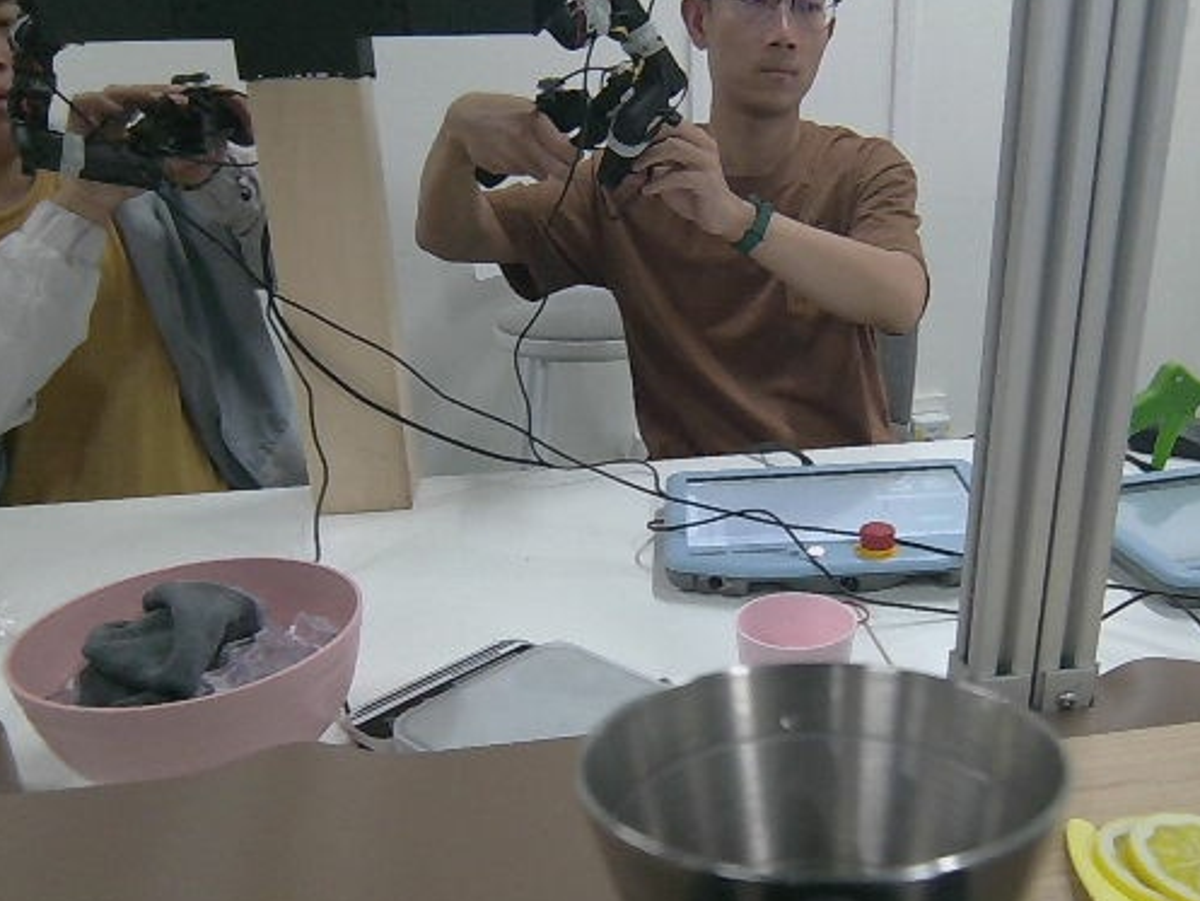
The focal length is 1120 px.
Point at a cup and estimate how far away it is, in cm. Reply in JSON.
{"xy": [788, 626], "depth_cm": 71.9}
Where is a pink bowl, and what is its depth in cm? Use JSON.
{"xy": [112, 745], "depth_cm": 58.5}
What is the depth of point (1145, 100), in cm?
44.4
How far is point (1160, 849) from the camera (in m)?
0.419
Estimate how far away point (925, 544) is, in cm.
91.3
